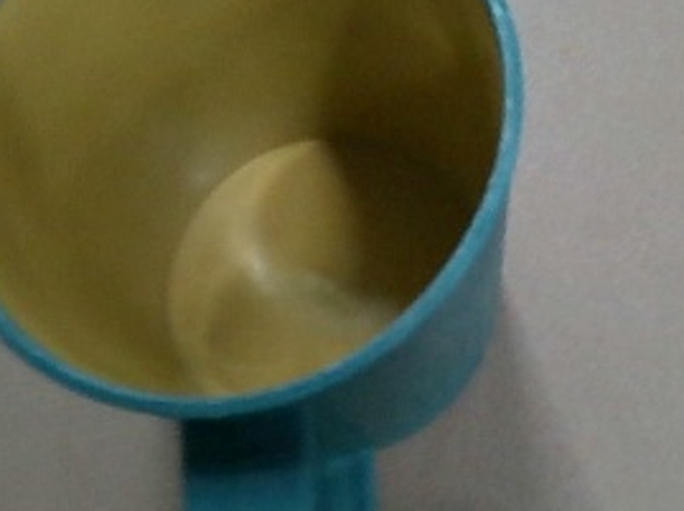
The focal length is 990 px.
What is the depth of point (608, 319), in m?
0.215
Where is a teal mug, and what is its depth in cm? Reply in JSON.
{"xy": [222, 120], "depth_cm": 20.5}
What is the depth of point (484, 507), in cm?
20.6
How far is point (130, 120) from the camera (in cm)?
18.1
